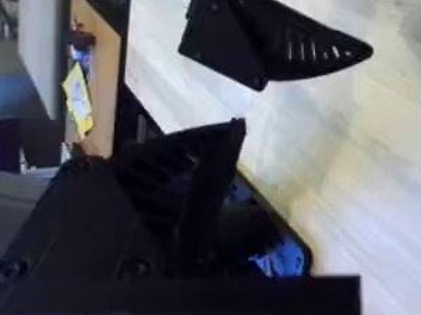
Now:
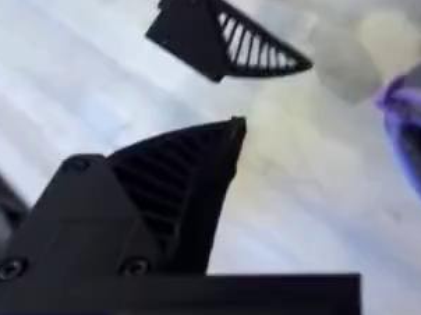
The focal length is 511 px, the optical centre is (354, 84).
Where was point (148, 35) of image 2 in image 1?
[180, 50]
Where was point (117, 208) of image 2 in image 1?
on the gripper
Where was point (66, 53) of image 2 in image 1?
hidden
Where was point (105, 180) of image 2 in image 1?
on the gripper
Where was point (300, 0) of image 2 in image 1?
out of view
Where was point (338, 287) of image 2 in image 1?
on the gripper
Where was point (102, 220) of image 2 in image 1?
on the gripper
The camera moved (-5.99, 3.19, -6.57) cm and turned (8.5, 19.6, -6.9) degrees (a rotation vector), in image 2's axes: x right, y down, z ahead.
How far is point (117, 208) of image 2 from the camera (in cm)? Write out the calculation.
Same point in image 1: it moves with the camera, so can't triangulate
Depth ≈ 12.4 cm
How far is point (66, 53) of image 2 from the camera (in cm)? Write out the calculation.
Same point in image 1: hidden, so can't triangulate
Depth ≈ 66.4 cm
